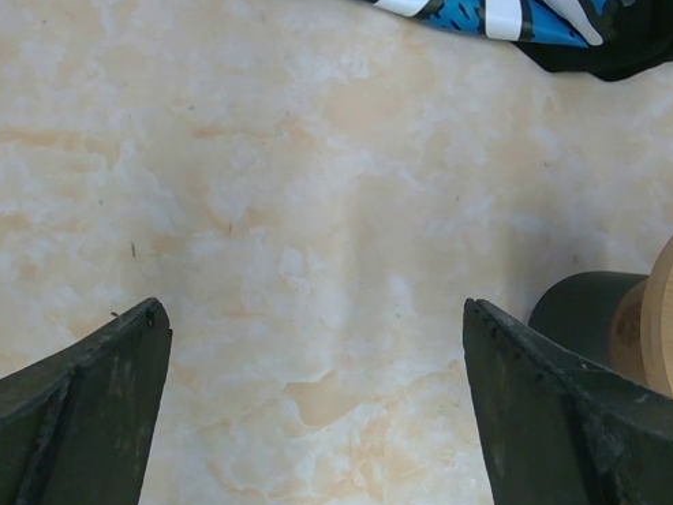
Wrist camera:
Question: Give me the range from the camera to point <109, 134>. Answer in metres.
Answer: 0.342 metres.

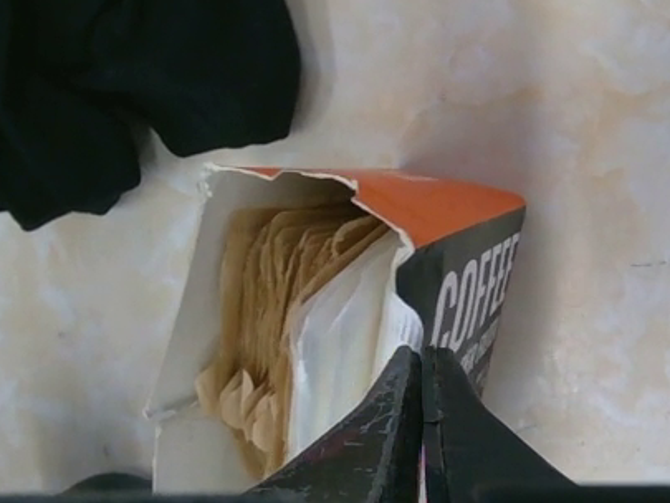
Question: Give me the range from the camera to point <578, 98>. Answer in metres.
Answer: 0.254 metres.

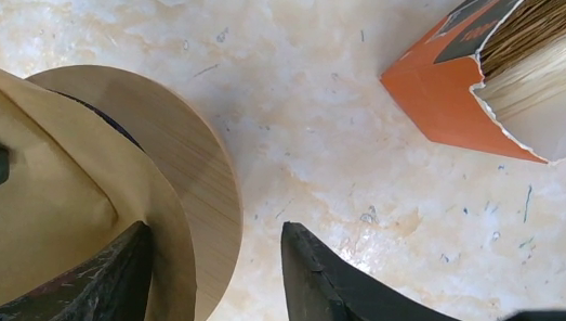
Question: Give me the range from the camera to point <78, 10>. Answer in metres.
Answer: 0.308 metres.

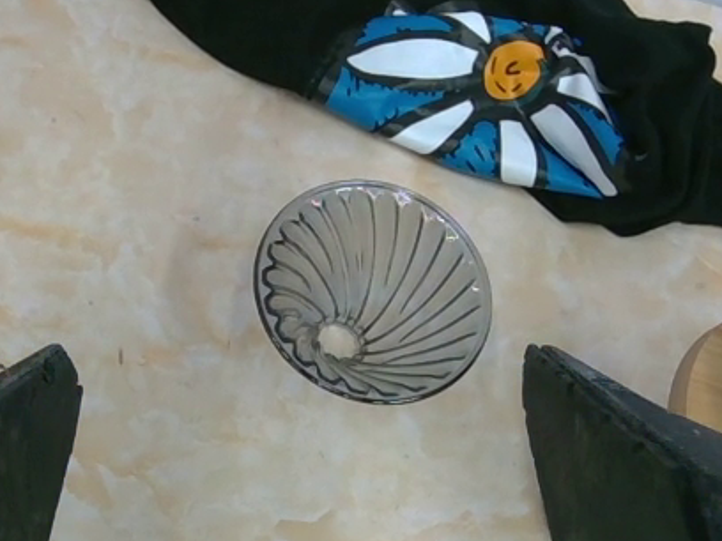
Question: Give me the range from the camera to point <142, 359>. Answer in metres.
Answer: 0.388 metres.

